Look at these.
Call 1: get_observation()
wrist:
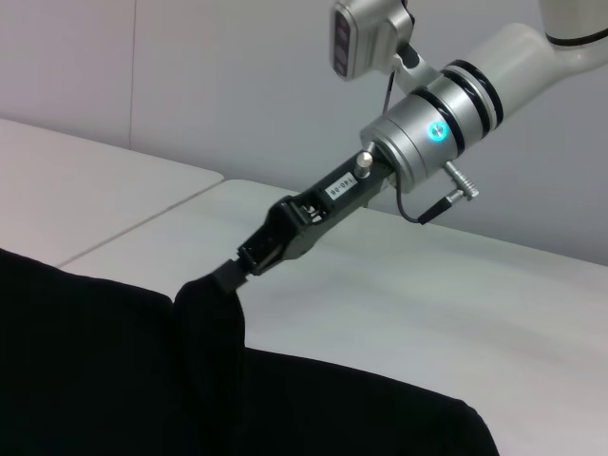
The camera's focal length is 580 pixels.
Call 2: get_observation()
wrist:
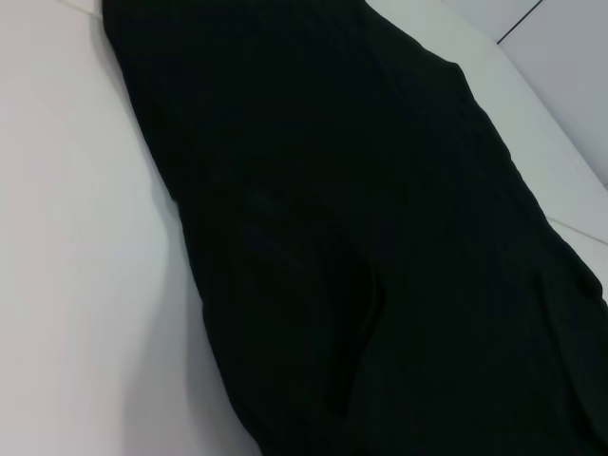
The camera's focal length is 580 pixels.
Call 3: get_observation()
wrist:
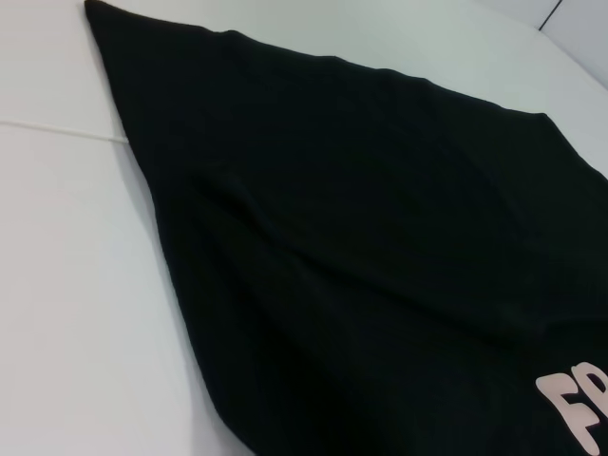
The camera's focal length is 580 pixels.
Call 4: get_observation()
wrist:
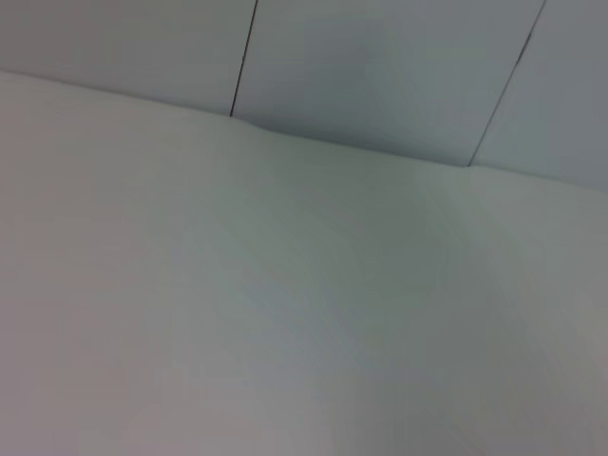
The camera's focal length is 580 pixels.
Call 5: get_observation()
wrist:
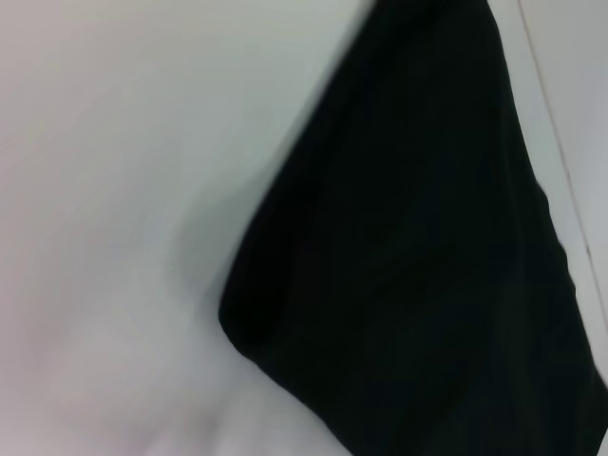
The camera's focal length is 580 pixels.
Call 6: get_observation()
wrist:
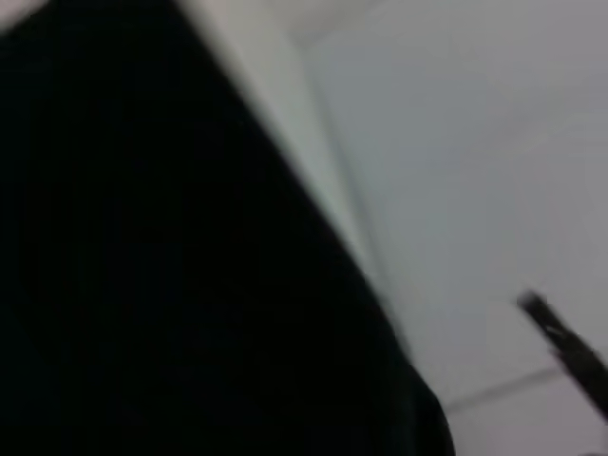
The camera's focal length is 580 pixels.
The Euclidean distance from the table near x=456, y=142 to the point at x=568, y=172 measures 6.6 in.
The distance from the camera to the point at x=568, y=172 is 32.7 in.
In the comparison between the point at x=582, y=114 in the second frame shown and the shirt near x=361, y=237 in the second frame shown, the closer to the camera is the shirt near x=361, y=237 in the second frame shown.
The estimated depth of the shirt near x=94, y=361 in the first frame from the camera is 14.8 in.
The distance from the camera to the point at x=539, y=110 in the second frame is 40.2 in.
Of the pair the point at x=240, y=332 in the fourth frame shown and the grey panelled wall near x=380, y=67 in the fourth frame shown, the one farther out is the grey panelled wall near x=380, y=67 in the fourth frame shown.
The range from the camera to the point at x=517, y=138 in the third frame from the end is 33.6 in.
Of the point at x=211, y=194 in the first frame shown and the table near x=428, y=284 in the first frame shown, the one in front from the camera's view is the table near x=428, y=284 in the first frame shown.
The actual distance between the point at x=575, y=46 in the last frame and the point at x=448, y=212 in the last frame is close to 12.0 in.
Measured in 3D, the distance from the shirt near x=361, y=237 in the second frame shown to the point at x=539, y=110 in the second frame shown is 31.0 in.
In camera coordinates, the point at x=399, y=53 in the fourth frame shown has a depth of 29.3 in.
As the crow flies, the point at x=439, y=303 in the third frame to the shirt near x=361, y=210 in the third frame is 3.1 in.
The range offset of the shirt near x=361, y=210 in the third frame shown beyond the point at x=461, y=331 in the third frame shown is 2.0 in.
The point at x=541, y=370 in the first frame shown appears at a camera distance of 18.2 in.
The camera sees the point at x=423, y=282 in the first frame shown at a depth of 23.0 in.
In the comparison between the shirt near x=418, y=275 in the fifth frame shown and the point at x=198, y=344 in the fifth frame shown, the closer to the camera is the point at x=198, y=344 in the fifth frame shown.
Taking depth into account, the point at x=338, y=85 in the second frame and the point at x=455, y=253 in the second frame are 7.0 in apart.
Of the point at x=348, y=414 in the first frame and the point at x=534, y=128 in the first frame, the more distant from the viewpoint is the point at x=534, y=128 in the first frame.
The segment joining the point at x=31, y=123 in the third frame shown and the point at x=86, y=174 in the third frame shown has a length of 1.6 in.
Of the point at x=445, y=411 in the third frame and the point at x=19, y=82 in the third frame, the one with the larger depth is the point at x=19, y=82 in the third frame.
